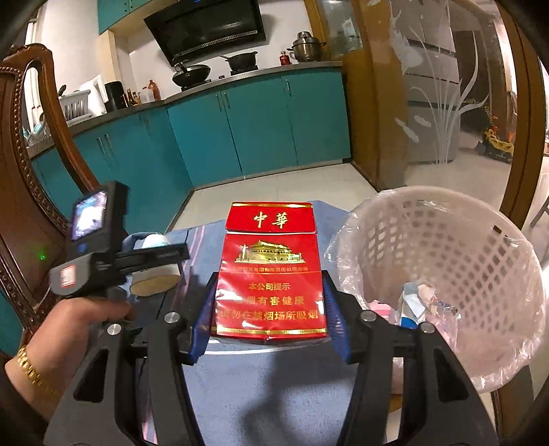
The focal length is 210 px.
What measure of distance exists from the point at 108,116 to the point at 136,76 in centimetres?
132.8

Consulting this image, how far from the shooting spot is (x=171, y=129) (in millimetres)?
1316

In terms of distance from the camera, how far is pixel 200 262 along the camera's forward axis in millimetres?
298

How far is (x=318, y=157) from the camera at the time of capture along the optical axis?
4.922 feet

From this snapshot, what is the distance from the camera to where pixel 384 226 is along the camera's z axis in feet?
0.835

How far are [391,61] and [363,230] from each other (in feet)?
2.941

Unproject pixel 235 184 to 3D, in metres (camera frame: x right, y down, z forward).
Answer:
(-0.279, -0.290, 1.577)

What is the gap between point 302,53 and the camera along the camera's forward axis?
4.291 feet

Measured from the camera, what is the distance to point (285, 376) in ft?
0.484

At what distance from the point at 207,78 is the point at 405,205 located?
1804 mm

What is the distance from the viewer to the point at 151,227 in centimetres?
101.2

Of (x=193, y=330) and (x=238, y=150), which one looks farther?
(x=238, y=150)

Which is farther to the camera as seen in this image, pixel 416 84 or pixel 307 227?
pixel 416 84

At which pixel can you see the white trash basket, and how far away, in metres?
[446, 240], 0.239 metres

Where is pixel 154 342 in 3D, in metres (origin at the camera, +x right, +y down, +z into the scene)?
(-0.041, 0.041, 0.056)

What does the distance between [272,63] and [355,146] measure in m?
1.018

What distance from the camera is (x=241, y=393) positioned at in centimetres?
13.9

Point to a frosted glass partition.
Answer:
(439, 85)

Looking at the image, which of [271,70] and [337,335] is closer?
[337,335]

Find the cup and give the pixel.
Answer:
[156,278]

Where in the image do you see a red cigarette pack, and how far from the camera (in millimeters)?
[270, 274], 107 millimeters
